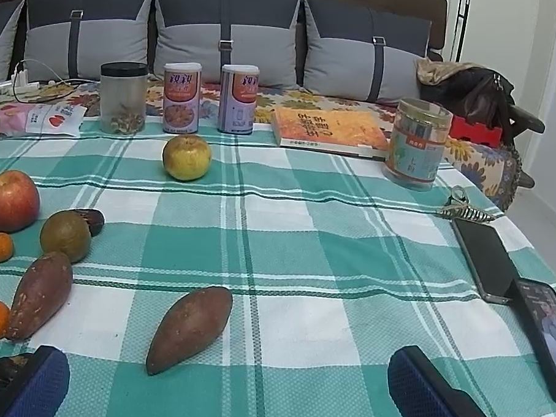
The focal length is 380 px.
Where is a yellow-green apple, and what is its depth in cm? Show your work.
Location: (186, 157)
Edge pixels: (162, 159), (211, 157)
Apparent size = √((211 - 162)² + (159 - 157)²) = 49 px
Physical size ≈ 6.2 cm
Depth = focal length · physical size / apparent size = 380 · 6.2 / 49 = 48.1 cm
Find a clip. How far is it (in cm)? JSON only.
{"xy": [463, 208], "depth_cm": 45.2}
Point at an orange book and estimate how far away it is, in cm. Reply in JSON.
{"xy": [328, 132], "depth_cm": 63.0}
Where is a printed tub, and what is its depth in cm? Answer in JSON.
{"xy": [417, 153], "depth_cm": 50.0}
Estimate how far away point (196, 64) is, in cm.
59.1
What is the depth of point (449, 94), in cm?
118.4
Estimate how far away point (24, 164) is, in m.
0.502
